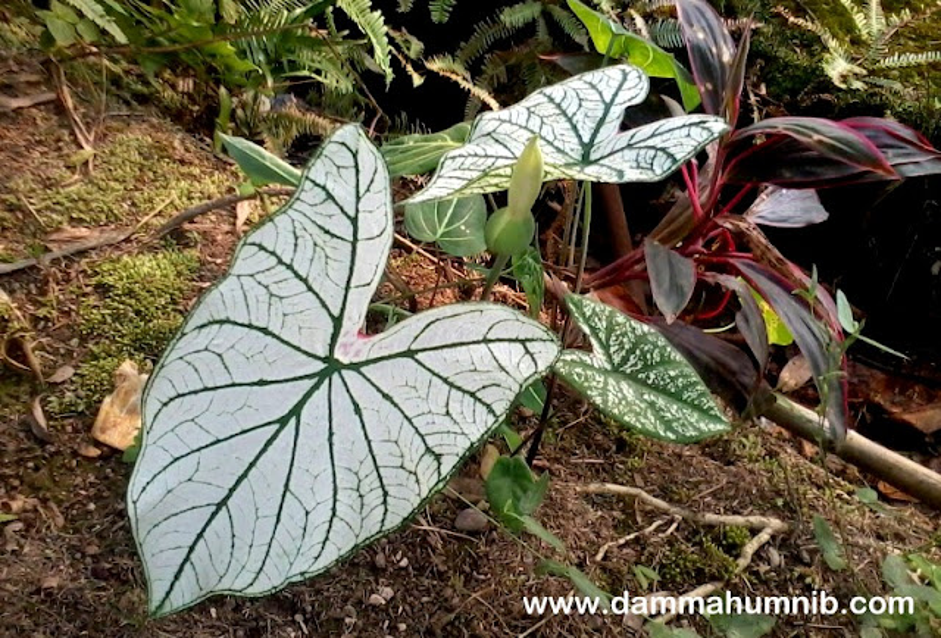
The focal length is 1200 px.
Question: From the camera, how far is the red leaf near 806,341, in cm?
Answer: 85.1 centimetres.

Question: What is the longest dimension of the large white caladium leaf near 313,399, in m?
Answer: 0.265 metres.

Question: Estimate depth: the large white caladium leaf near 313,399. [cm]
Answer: 66.5 centimetres.

